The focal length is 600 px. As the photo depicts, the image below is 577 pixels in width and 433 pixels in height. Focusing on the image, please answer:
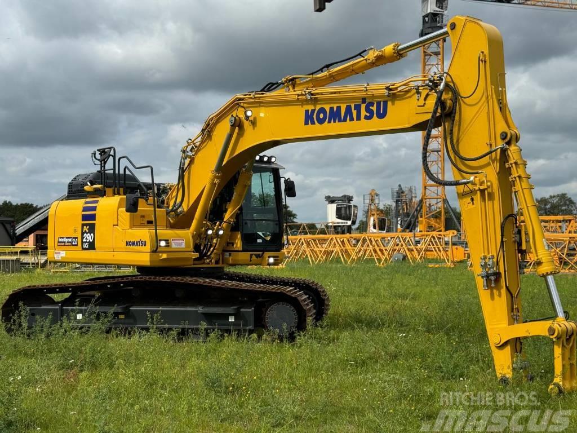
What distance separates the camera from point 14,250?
28.3 m

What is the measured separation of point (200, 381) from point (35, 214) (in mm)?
30461

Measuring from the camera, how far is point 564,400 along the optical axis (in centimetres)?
620

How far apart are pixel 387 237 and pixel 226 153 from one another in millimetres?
23458

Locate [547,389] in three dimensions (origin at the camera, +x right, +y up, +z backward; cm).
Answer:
(282, -187, -652)

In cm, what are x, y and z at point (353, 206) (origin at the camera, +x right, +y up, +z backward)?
(559, 90, -5197)

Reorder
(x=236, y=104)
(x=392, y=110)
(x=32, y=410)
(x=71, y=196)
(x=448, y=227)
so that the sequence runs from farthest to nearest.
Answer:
(x=448, y=227) → (x=71, y=196) → (x=236, y=104) → (x=392, y=110) → (x=32, y=410)

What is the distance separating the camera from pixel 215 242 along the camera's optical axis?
1113 cm

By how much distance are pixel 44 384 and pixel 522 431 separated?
553 centimetres

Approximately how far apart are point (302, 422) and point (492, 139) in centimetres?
404

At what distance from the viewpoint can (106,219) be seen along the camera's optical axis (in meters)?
10.6

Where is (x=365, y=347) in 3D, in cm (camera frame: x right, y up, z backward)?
(114, -193, -886)

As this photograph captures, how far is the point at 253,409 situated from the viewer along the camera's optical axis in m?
6.38

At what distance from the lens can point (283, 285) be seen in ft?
36.0

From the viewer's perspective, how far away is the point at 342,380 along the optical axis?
24.2 feet

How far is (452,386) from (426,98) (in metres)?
3.75

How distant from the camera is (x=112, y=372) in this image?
314 inches

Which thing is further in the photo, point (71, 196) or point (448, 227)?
point (448, 227)

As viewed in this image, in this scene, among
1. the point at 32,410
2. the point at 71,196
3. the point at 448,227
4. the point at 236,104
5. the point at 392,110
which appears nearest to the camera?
the point at 32,410

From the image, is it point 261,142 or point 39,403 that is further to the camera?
point 261,142

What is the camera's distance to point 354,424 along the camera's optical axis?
5965mm

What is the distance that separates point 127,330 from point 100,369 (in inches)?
102

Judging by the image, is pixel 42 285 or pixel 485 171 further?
pixel 42 285
